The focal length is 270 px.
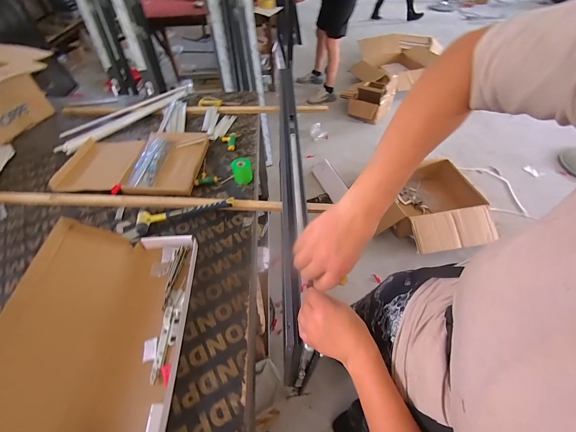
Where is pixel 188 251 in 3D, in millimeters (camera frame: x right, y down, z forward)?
(-242, 86, 659)

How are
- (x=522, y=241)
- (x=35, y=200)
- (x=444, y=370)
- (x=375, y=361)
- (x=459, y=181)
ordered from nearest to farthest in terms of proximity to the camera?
1. (x=522, y=241)
2. (x=444, y=370)
3. (x=375, y=361)
4. (x=35, y=200)
5. (x=459, y=181)

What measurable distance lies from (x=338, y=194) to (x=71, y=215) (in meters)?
1.608

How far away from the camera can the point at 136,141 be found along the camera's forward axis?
3.172 ft

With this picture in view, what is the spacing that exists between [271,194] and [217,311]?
152.7cm

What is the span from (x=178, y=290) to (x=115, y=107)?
959mm

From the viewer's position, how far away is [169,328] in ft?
1.774

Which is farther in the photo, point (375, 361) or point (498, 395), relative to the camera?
point (375, 361)

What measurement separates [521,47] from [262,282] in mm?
1197

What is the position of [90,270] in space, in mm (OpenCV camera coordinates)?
(-409, 112, 559)

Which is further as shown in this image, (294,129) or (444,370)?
(294,129)

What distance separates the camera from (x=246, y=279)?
0.623 m

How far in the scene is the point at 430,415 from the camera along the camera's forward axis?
307mm

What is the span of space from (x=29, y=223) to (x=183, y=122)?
0.577 metres

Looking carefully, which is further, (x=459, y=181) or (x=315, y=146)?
(x=315, y=146)

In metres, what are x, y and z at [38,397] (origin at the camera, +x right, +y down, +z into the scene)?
(-0.379, 0.276, 0.411)

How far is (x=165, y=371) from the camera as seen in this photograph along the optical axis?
494 mm

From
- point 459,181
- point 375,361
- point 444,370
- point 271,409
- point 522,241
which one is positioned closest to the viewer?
point 522,241

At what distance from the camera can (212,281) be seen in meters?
0.617

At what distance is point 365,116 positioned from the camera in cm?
259.2

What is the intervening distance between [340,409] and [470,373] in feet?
3.745

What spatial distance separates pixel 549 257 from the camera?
0.640ft

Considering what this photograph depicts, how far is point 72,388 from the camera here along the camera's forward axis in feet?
1.435
